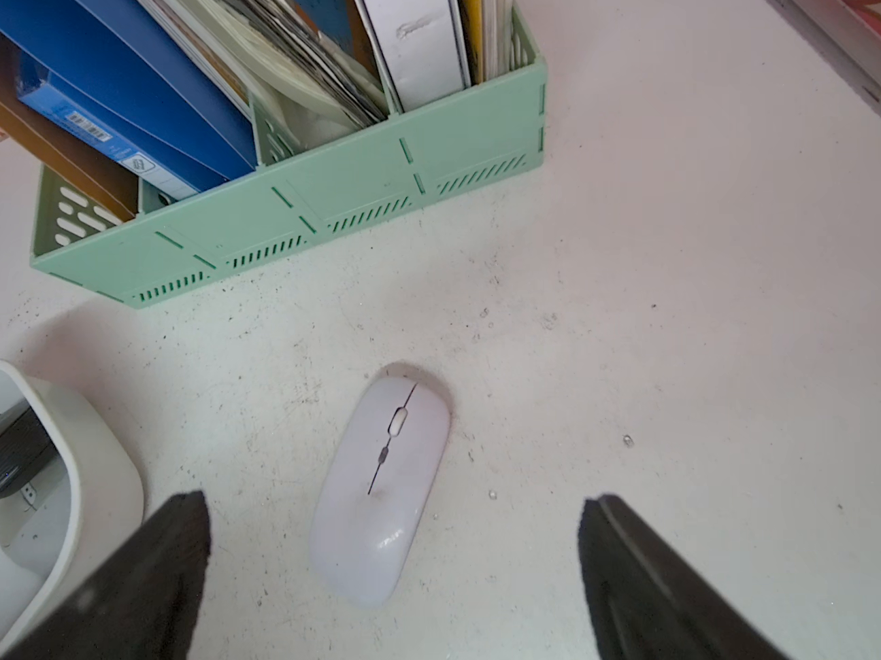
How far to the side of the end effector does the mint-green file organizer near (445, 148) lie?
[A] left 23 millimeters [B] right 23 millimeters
[B] right 23 millimeters
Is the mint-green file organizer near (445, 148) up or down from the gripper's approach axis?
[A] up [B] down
[A] up
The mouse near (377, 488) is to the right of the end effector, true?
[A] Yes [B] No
[B] No
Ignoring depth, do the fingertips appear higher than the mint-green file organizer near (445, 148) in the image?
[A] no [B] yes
[A] no
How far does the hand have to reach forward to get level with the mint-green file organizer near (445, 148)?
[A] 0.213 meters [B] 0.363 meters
[A] 0.213 meters
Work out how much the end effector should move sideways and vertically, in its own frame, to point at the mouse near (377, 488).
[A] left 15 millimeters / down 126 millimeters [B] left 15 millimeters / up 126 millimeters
[A] left 15 millimeters / down 126 millimeters
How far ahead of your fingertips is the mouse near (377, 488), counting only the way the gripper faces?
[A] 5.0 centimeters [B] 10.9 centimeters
[B] 10.9 centimeters
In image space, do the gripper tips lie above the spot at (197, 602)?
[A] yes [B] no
[A] yes
